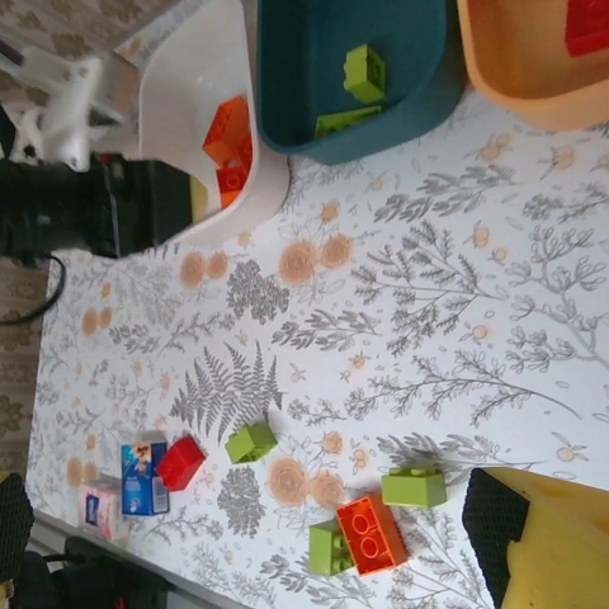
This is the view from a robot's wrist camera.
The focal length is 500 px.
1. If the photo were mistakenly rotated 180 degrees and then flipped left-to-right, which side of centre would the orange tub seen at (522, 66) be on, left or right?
right
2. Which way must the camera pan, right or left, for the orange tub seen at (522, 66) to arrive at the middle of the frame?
right
